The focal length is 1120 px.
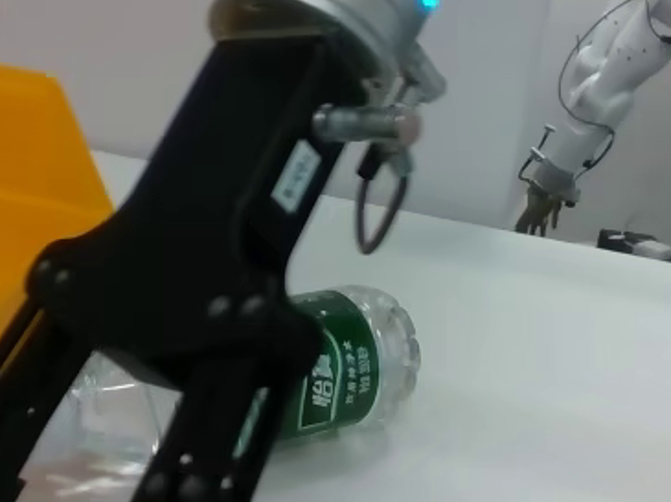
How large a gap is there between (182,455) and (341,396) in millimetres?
192

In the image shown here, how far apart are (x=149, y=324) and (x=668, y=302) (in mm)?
496

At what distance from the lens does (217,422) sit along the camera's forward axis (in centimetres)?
26.9

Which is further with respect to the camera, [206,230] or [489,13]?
[489,13]

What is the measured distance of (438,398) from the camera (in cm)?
53.8

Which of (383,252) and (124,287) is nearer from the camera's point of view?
(124,287)

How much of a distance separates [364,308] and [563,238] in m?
2.047

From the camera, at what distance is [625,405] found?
564mm

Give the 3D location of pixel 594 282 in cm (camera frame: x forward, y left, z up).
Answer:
(72.1, -16.3, -2.0)

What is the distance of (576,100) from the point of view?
6.091ft

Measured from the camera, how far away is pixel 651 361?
2.027ft

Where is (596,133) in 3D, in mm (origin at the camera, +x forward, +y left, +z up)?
(1879, -429, 195)

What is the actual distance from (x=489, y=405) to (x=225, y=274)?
0.288 metres

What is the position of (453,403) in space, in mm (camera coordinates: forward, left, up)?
(535, -55, -72)

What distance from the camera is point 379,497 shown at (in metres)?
0.449

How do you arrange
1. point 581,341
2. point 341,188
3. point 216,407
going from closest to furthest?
1. point 216,407
2. point 581,341
3. point 341,188

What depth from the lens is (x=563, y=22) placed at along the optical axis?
7.911ft

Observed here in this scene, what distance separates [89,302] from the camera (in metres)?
0.285

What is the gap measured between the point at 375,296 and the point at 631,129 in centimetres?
198.6

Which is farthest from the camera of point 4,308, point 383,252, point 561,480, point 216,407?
point 383,252

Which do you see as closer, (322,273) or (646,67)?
(322,273)

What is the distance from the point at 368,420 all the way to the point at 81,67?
0.443 m

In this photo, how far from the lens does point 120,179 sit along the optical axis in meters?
0.775
